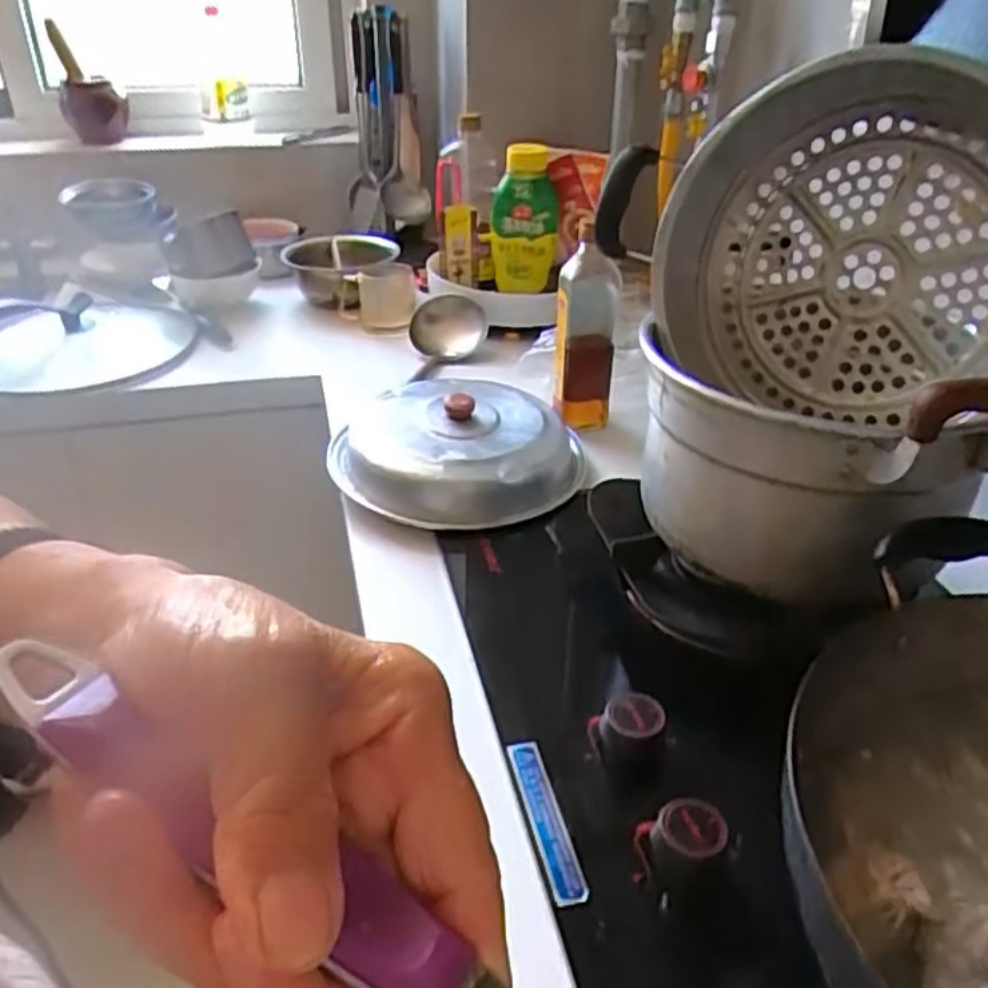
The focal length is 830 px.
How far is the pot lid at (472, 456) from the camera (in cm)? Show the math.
Opposite edges: (326, 454), (584, 454)
True size: about 27.5 cm
Size in the image = 584 - 326 = 258 px
Depth = focal length * true size / size in the image = 830 * 27.5 / 258 = 88.5 cm
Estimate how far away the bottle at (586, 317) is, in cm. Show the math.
Opposite edges: (591, 229), (573, 428)
True size: about 23.8 cm
Size in the image = sqrt((591 - 573)^2 + (428 - 229)^2) = 200 px
Depth = focal length * true size / size in the image = 830 * 23.8 / 200 = 98.8 cm
